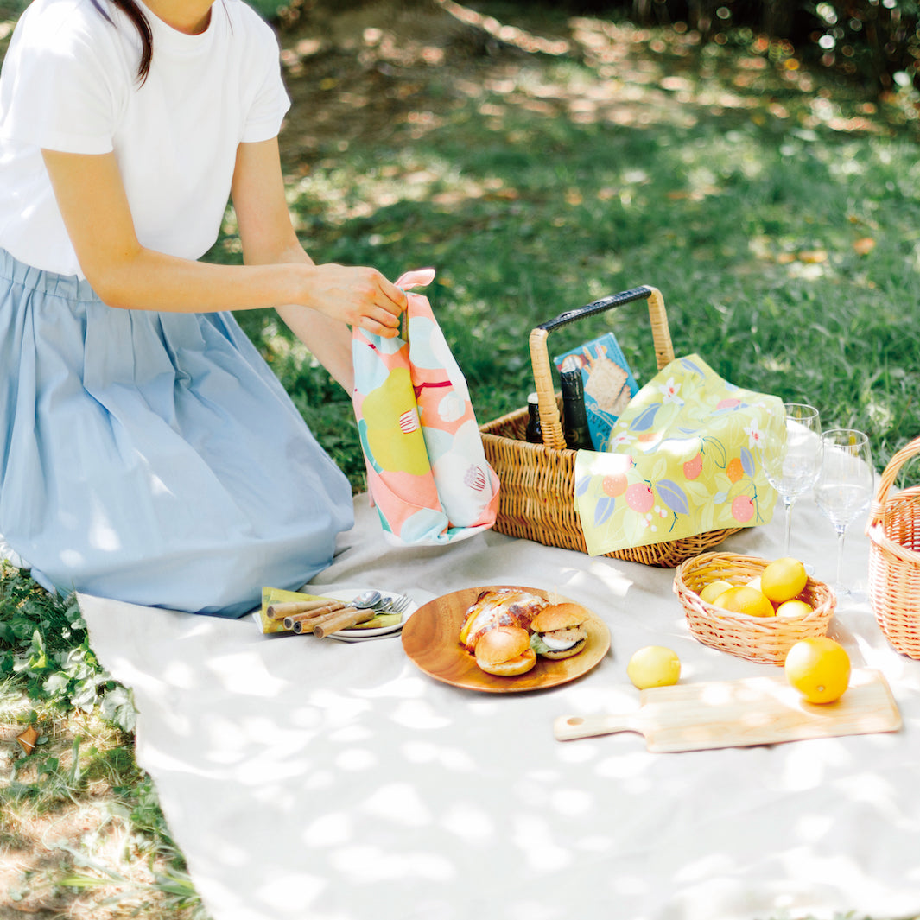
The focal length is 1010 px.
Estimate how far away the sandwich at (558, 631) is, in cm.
219.5
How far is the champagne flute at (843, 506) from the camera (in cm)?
217.0
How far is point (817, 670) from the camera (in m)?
1.924
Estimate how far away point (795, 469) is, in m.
2.232
